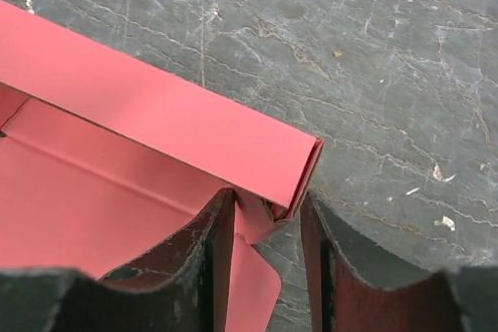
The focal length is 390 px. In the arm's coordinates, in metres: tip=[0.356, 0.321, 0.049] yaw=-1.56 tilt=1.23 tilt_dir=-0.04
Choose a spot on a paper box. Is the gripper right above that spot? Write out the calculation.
Paper box: at (114, 150)
Spot straight below the gripper: (266, 199)
Error right in the picture: about -0.065 m
Error up in the picture: about 0.028 m
Picture right, in the arm's axes = (cos(yaw), sin(yaw)) = (cos(-1.56), sin(-1.56)) = (0.011, -1.000)
Picture up, in the arm's axes = (-sin(yaw), cos(yaw)) = (1.000, 0.011)
Move = error right * picture right + error up * picture up = -0.065 * (0.011, -1.000) + 0.028 * (1.000, 0.011) = (0.027, 0.065) m
Goal = tip + move = (0.356, 0.321) + (0.027, 0.065) = (0.383, 0.386) m
Length of the move = sqrt(0.027^2 + 0.065^2) = 0.070 m
Lined up (within 0.02 m)? 0.070 >= 0.02, so no
